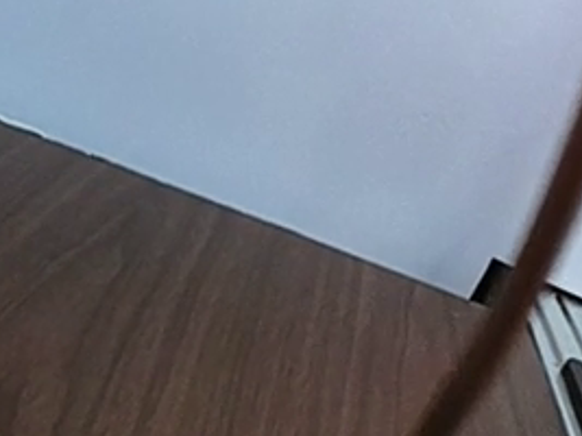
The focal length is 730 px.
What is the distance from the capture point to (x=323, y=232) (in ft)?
1.836

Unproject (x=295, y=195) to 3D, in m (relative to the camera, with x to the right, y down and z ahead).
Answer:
(0.003, -0.017, 0.549)

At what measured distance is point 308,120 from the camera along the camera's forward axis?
1.729 feet

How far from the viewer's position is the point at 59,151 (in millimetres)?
465

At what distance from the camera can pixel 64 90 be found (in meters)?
0.529

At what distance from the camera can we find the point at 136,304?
34.8 cm

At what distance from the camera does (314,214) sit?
0.555m

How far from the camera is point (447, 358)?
415 mm

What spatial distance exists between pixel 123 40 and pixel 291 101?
0.130 m

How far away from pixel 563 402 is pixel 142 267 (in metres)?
0.263

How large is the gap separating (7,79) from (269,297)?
0.933 feet

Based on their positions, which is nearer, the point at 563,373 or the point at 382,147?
the point at 563,373

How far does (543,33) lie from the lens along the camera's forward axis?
0.491m

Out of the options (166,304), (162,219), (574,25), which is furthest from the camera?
(574,25)

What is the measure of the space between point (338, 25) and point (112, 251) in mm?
231

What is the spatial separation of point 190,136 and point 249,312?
0.651ft

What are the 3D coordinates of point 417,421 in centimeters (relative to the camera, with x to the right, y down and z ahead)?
(6.3, 9.9, 34.6)

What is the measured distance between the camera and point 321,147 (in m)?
0.535

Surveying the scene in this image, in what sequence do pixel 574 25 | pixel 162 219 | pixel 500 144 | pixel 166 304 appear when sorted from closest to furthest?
pixel 166 304 → pixel 162 219 → pixel 574 25 → pixel 500 144

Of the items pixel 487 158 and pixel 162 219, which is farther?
pixel 487 158

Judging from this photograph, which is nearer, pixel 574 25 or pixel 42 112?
pixel 574 25

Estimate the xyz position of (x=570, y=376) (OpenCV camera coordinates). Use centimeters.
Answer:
(17.9, 9.8, 43.7)

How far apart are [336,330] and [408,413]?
66 millimetres
